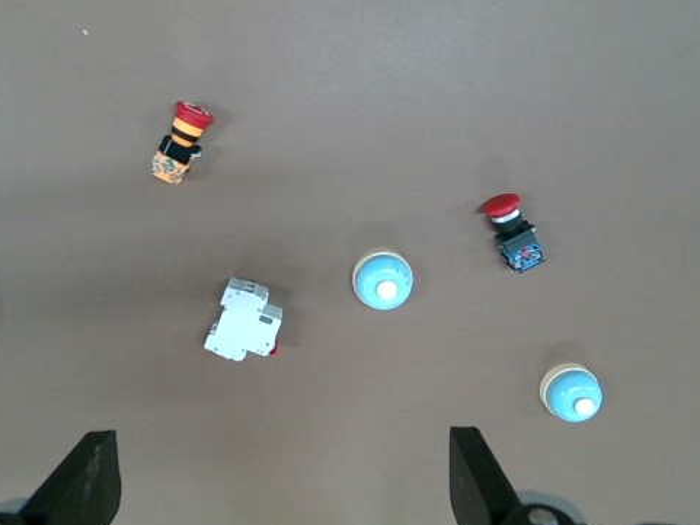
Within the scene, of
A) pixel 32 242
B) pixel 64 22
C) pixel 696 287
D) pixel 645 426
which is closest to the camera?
pixel 64 22

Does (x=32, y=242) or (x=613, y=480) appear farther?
(x=613, y=480)

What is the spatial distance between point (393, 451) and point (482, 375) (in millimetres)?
138

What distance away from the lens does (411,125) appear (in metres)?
0.574

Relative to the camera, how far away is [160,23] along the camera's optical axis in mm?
529

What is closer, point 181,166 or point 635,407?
point 181,166

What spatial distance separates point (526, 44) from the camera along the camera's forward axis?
1.832 feet

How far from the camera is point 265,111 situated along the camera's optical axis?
55.9 centimetres

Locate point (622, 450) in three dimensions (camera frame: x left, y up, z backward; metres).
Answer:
(-0.324, -0.224, -0.698)

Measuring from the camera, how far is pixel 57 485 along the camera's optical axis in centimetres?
12.0

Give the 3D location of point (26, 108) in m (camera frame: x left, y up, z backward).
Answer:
(0.326, 0.156, -0.542)

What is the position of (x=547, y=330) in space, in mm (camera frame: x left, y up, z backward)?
(-221, -76, -648)

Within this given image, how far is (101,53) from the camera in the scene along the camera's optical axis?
53.2cm

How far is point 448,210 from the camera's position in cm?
60.1

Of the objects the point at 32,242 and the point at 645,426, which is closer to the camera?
the point at 32,242

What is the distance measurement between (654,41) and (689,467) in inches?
19.78

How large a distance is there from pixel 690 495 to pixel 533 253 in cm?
39.4

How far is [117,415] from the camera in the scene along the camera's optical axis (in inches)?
25.31

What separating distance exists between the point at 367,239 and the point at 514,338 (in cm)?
20.4

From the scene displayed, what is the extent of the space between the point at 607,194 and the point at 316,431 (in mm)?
417

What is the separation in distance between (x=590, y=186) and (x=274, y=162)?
1.095 feet

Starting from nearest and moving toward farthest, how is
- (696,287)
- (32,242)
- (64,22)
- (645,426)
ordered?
(64,22)
(32,242)
(696,287)
(645,426)

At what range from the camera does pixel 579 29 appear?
1.830 ft
